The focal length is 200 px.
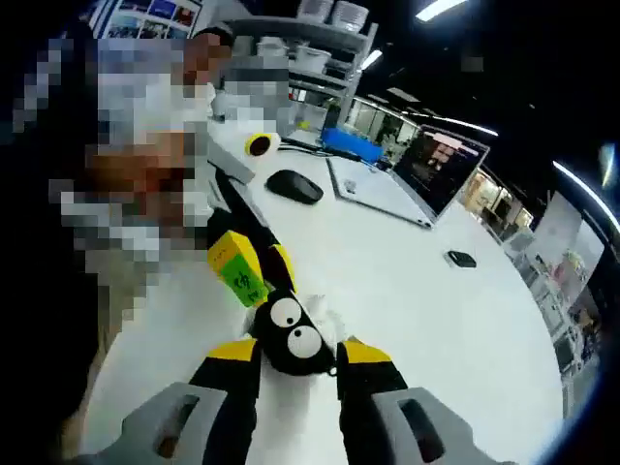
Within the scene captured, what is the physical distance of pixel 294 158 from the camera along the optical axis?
1.759 feet

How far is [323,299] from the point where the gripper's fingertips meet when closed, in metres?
0.06

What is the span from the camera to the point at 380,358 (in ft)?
0.26

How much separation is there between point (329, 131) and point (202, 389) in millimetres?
985

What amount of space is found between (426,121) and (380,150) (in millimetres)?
4970

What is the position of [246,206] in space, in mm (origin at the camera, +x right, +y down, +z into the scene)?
(-52, -35, 185)

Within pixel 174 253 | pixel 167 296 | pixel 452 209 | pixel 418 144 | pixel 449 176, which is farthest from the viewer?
pixel 452 209

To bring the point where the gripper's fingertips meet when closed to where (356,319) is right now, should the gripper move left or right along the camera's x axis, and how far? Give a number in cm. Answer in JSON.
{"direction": "right", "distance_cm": 4.2}

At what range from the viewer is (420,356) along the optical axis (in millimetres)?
163

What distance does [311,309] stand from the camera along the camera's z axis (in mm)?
172

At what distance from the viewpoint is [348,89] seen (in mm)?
1326

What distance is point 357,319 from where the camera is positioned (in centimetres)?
18.6

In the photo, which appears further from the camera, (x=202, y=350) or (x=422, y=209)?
(x=422, y=209)

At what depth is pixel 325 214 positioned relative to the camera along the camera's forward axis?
327 millimetres

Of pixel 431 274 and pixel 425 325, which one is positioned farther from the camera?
pixel 431 274

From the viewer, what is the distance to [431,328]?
0.641ft

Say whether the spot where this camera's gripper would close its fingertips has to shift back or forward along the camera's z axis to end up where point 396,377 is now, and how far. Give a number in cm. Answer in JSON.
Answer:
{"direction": "back", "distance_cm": 6.3}

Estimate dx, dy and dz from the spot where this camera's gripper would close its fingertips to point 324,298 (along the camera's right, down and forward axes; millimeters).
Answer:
(10, -3, 65)

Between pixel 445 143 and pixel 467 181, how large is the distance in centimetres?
17.4

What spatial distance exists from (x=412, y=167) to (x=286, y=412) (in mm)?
675

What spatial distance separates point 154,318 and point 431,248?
1.466 feet

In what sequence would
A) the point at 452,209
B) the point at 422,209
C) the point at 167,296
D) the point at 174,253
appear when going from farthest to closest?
the point at 452,209 > the point at 422,209 > the point at 174,253 > the point at 167,296

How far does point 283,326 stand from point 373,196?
39.1 cm

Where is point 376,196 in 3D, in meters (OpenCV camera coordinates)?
(0.170, -0.111, 0.440)

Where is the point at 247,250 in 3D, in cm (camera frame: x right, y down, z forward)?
(-3.5, 0.4, 12.8)

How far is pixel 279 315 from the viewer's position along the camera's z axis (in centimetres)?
12.8

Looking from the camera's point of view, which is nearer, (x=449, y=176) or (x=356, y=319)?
(x=356, y=319)
